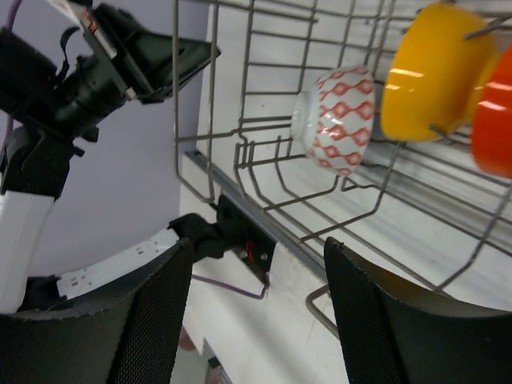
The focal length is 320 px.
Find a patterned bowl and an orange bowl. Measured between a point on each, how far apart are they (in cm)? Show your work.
Patterned bowl: pixel (333, 116), depth: about 28.8 cm
Orange bowl: pixel (491, 140), depth: about 18.7 cm
Gap in the image plane: about 8.3 cm
Depth gap = 28.8 - 18.7 = 10.1 cm
Distance = sqrt(gap in the image plane^2 + depth gap^2) = sqrt(8.3^2 + 10.1^2) = 13.1 cm
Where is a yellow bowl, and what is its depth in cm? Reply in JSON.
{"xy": [440, 74], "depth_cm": 21.5}
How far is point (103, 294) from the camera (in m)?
0.084
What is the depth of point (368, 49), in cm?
36.9
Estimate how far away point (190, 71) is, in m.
0.332
